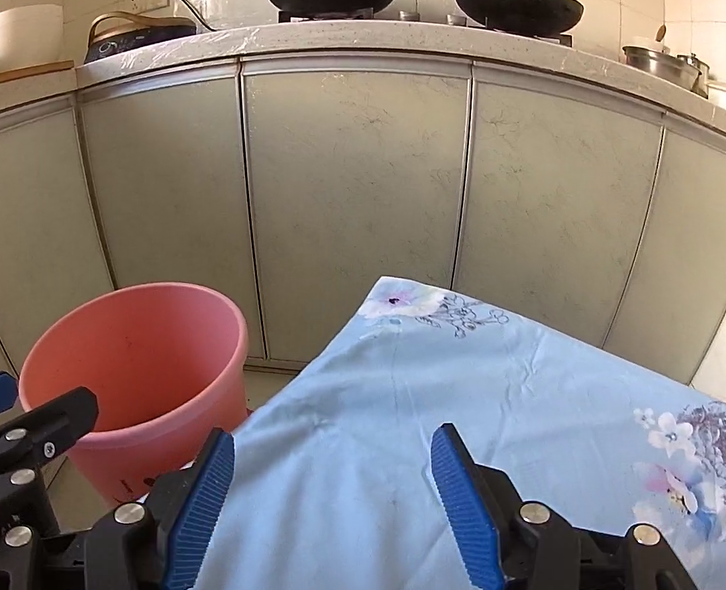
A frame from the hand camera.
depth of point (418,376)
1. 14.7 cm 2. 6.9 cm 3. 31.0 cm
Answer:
3.
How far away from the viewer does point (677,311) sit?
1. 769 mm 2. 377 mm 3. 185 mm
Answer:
1.
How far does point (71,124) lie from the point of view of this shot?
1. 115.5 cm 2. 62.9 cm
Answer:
2.
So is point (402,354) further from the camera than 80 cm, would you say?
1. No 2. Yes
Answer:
1.
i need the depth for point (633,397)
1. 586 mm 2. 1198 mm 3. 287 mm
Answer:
3.
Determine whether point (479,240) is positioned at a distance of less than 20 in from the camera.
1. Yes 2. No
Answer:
2.
